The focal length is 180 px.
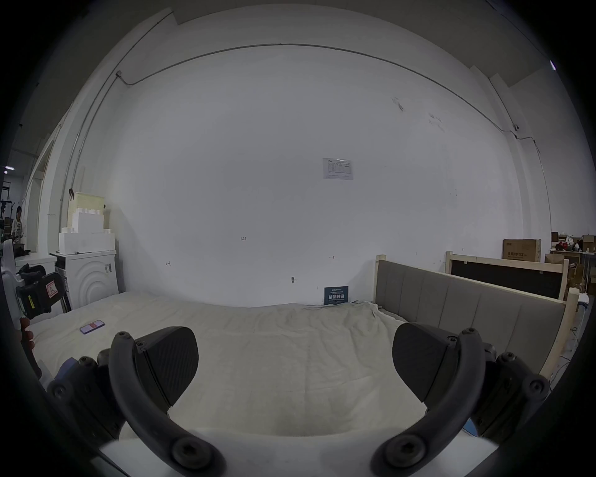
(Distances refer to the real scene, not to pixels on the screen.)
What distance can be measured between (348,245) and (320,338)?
0.703 m

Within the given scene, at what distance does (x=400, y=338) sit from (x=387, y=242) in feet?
4.320

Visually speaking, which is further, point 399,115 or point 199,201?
point 399,115

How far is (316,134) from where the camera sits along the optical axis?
1.201 metres

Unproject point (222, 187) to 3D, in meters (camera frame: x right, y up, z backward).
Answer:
(-0.542, 0.367, -1.156)

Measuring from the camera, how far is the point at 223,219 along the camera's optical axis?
3.805ft

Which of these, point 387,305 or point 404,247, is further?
point 404,247

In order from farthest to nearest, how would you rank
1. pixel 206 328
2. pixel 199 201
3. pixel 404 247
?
pixel 404 247 → pixel 199 201 → pixel 206 328

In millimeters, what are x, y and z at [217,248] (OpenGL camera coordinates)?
(-568, -65, -1158)

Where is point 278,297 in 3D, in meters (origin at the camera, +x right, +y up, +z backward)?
(-0.139, -0.412, -1.185)

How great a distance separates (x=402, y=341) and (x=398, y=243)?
1377 millimetres

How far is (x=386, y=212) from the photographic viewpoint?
1238 millimetres

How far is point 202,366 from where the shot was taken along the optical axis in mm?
458

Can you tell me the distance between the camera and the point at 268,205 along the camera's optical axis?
118.1cm

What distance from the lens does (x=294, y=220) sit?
1.194 m

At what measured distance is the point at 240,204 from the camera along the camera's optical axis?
1.168 metres

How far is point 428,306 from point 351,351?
0.377 m

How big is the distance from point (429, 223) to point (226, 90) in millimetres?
2176

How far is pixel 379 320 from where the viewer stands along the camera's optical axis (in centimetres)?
80.2

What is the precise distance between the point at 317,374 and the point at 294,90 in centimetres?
189.3

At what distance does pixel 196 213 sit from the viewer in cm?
114.5

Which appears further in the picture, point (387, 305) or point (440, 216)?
point (440, 216)

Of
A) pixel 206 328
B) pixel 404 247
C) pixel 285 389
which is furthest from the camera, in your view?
pixel 404 247
